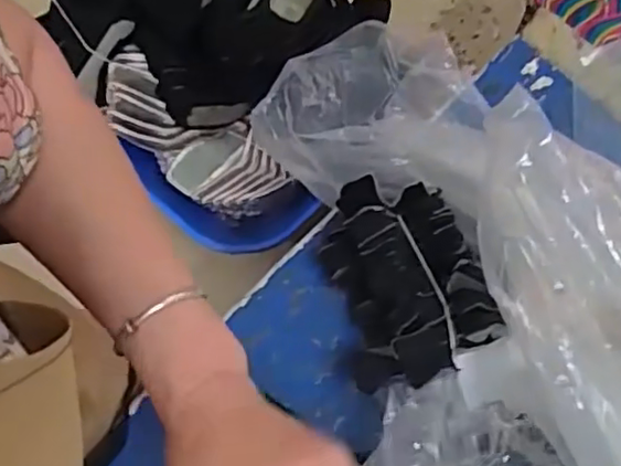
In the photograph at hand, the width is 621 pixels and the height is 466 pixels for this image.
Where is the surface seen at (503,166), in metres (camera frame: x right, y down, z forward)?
(0.116, -0.040, 0.421)

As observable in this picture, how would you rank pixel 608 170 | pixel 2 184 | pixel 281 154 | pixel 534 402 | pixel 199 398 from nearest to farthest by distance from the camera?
pixel 2 184 → pixel 199 398 → pixel 608 170 → pixel 534 402 → pixel 281 154

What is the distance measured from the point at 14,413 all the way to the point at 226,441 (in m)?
0.111

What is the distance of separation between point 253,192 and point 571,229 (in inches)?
32.47

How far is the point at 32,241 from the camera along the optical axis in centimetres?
34.7

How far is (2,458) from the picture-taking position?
0.223 meters

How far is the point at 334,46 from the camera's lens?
0.606m

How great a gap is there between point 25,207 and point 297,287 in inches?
11.66

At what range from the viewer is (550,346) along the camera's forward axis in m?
0.419

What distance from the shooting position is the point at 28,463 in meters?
0.236

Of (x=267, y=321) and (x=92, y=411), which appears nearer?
(x=92, y=411)

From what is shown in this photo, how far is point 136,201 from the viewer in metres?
0.357

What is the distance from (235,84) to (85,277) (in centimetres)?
77.1

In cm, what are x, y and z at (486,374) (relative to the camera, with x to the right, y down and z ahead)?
(14.6, 11.8, 57.9)

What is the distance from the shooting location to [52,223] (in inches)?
13.36

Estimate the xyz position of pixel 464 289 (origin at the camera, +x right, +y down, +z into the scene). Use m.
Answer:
(0.109, 0.040, 0.492)

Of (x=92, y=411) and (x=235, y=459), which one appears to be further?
(x=92, y=411)

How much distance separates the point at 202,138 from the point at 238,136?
0.217ft

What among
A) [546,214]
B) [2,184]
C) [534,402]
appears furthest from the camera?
[534,402]

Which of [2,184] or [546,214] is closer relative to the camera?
[2,184]

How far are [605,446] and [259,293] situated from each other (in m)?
0.295

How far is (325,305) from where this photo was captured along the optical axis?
598 millimetres

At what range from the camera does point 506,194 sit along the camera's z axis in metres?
0.422
